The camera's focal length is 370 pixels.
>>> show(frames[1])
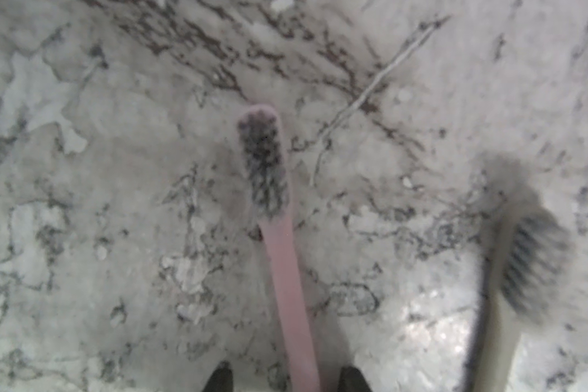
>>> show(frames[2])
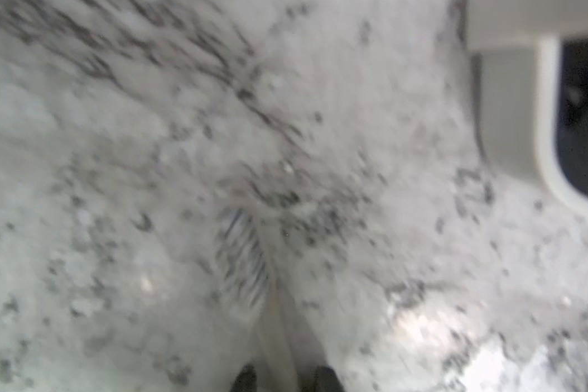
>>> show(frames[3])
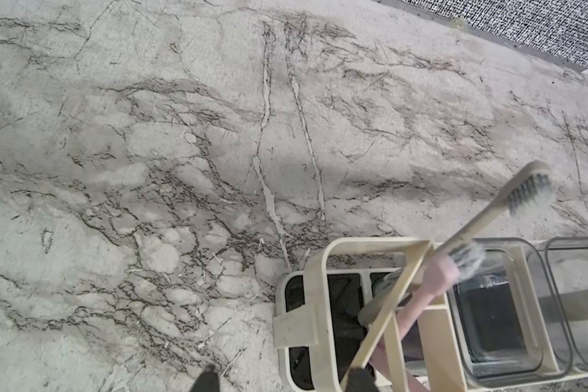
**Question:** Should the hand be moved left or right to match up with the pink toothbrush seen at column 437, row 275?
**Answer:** right

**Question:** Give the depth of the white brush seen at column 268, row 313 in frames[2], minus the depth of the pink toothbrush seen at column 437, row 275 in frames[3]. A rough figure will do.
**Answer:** -2 in

